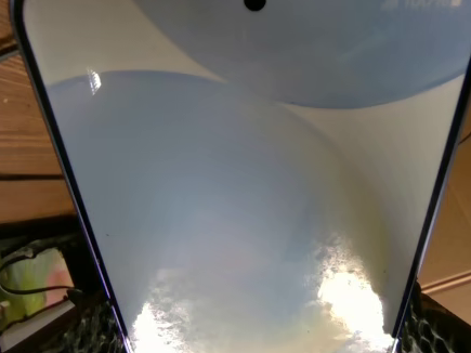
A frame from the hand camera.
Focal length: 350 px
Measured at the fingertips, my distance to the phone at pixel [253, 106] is 2in.
